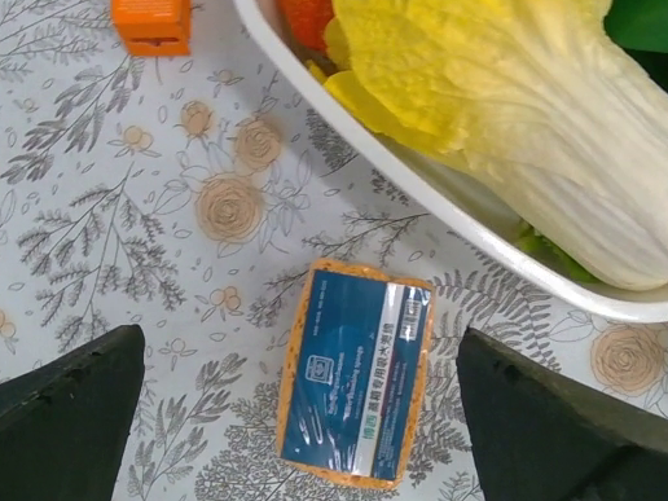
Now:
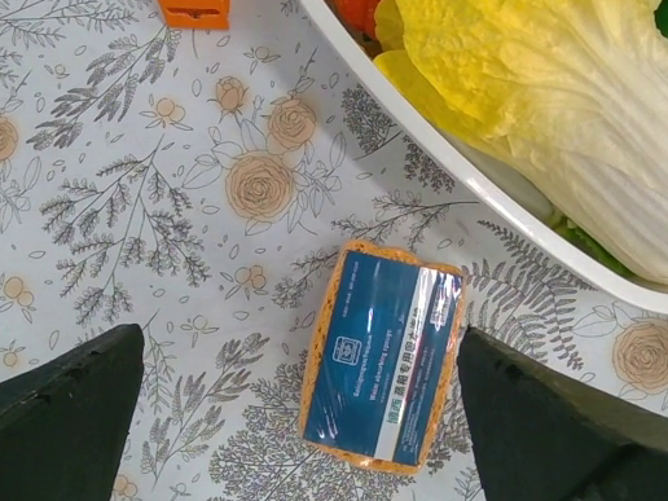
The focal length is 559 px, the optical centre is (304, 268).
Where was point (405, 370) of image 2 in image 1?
[378, 386]
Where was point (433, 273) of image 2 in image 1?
[400, 288]
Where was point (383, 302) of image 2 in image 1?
[353, 319]
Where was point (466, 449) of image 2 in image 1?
[448, 460]
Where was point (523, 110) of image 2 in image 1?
[474, 125]
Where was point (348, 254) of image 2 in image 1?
[316, 273]
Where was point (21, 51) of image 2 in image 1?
out of view
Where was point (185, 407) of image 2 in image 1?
[168, 429]
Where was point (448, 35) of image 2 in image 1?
[394, 55]
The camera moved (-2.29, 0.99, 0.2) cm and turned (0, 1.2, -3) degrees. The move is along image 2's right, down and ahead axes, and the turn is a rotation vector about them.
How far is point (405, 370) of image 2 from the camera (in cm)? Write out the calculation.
Same point in image 1: (378, 386)
Lens distortion: small
Corrected for the turn = (378, 386) rotated by (0, -1.2, 3) degrees = (360, 389)
Shift in x = 360 - 405 = -45 px
Pixels from centre = 360 - 304 = 56 px
Depth = (focal length * move right - pixels from centre * move ahead) / shift = (559 * (-2.29) - 56 * 0.2) / (-45) = (-1280.11 - 11.2) / (-45) = -1291.31 / (-45) = 28.7 cm
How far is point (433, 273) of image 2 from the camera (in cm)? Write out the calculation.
Same point in image 1: (400, 288)
Lens distortion: small
Corrected for the turn = (400, 288) rotated by (0, -1.2, 3) degrees = (387, 293)
Shift in x = 387 - 433 = -46 px
Pixels from centre = 387 - 304 = 83 px
Depth = (focal length * move right - pixels from centre * move ahead) / shift = (559 * (-2.29) - 83 * 0.2) / (-46) = (-1280.11 - 16.6) / (-46) = -1296.71 / (-46) = 28.2 cm
